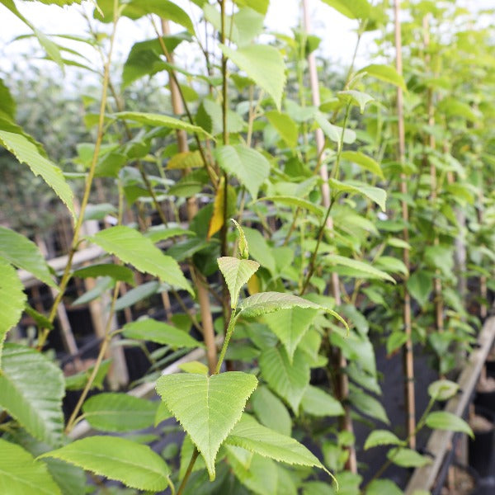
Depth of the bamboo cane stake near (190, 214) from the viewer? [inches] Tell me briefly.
47.1 inches or so.
